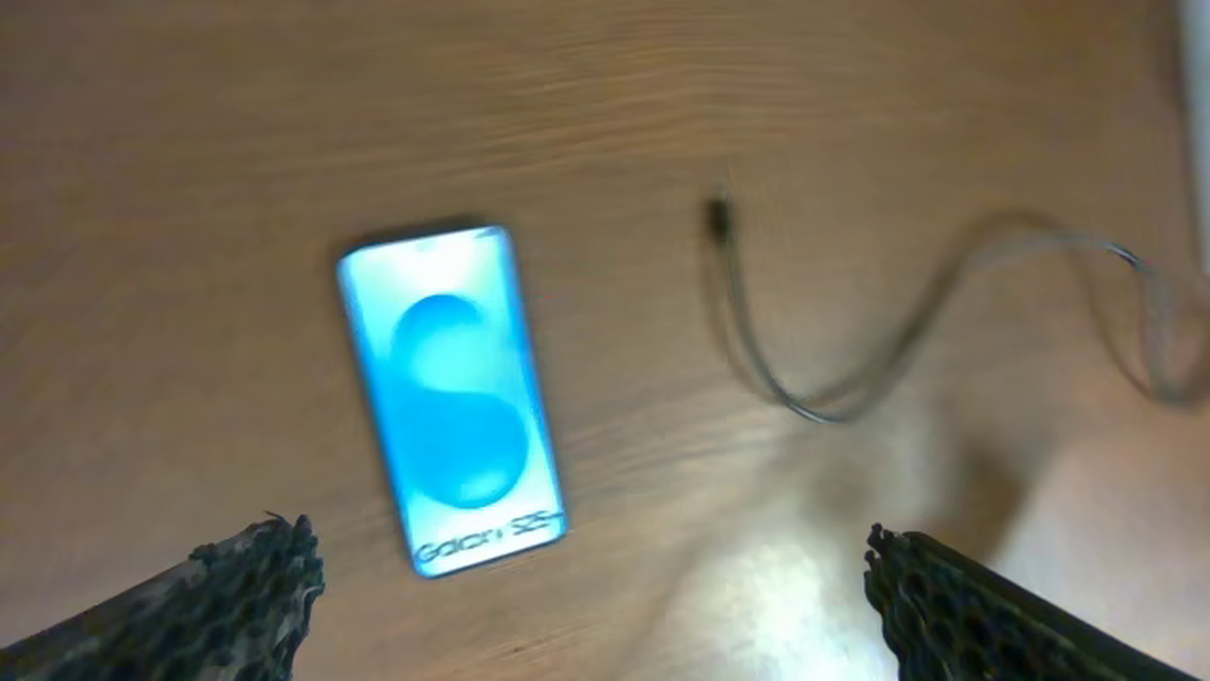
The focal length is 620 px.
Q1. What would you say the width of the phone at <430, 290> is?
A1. 7.7cm.

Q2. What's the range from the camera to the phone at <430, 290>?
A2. 28.1cm.

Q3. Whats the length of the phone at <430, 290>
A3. 15.7cm.

